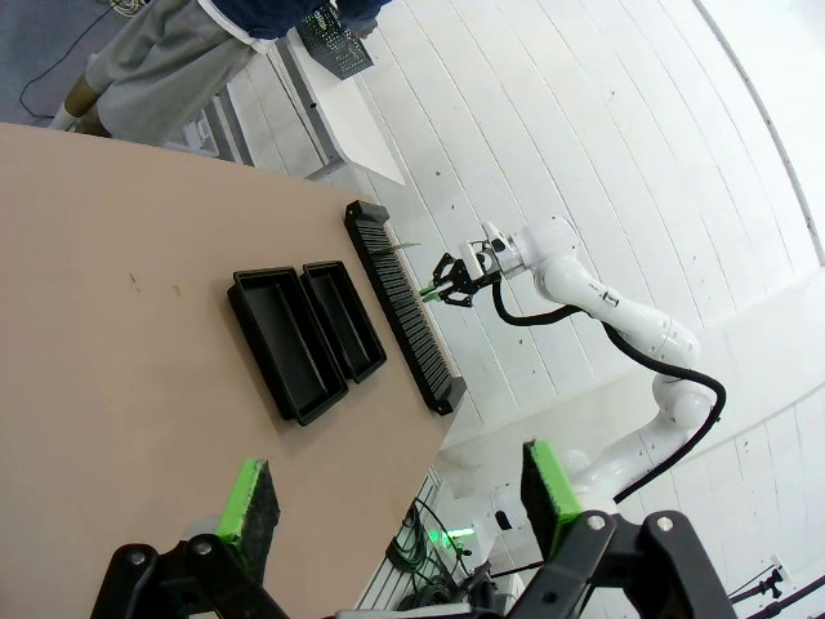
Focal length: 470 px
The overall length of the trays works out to 19.2 cm.
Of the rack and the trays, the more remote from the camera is the rack.
